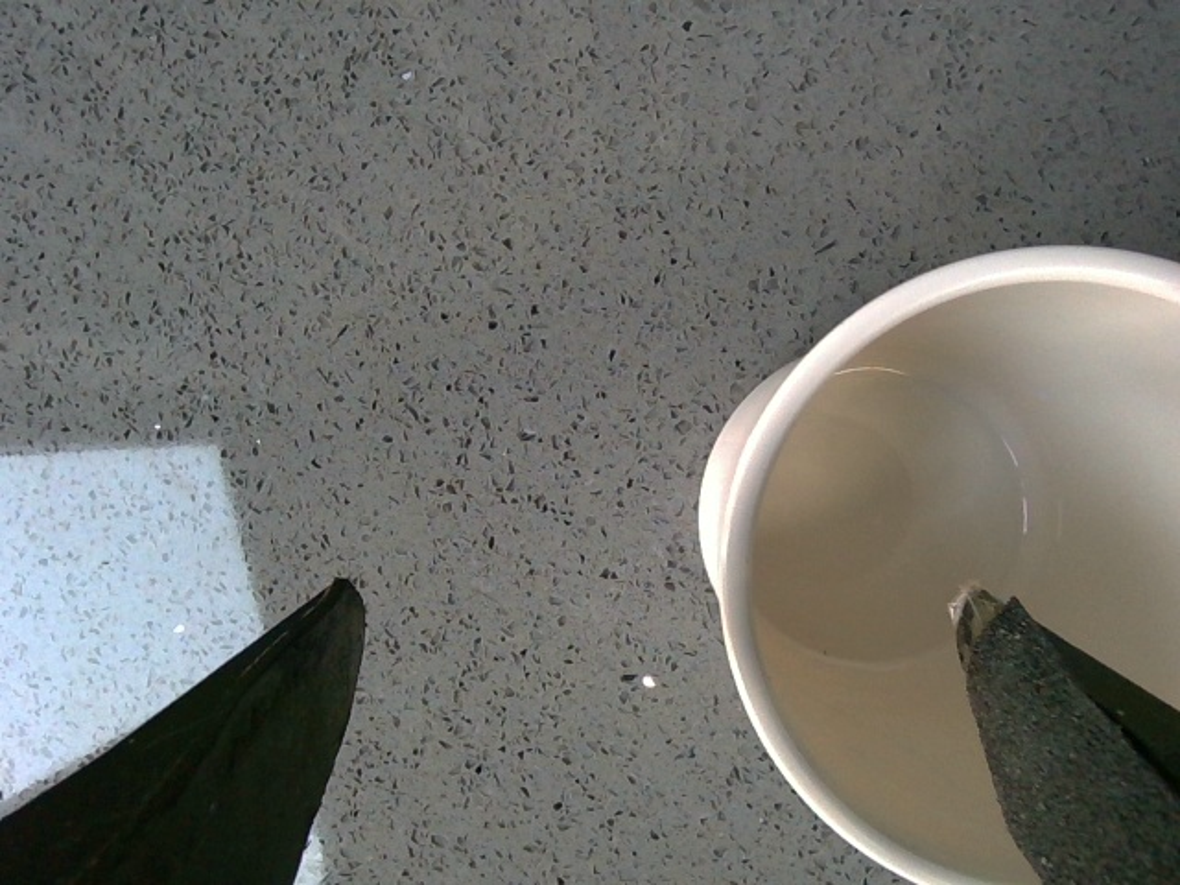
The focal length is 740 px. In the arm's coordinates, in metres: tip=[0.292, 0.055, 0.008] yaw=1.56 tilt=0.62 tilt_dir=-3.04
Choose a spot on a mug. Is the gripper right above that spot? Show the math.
Mug: pixel (981, 428)
Spot straight below the gripper: (643, 569)
Offset right in the picture ≈ 0.082 m
Offset up in the picture ≈ 0.036 m
Picture right, in the arm's axes = (cos(yaw), sin(yaw)) = (cos(1.56), sin(1.56)) = (0.011, 1.000)
Picture up, in the arm's axes = (-sin(yaw), cos(yaw)) = (-1.000, 0.011)
Move = offset right * picture right + offset up * picture up = 0.082 * (0.011, 1.000) + 0.036 * (-1.000, 0.011) = (-0.035, 0.082) m
Target = tip + move = (0.292, 0.055) + (-0.035, 0.082) = (0.257, 0.137) m
Distance to move = sqrt((-0.035)^2 + 0.082^2) = 0.089 m
Lined up (within 0.02 m)? 0.089 >= 0.02, so no
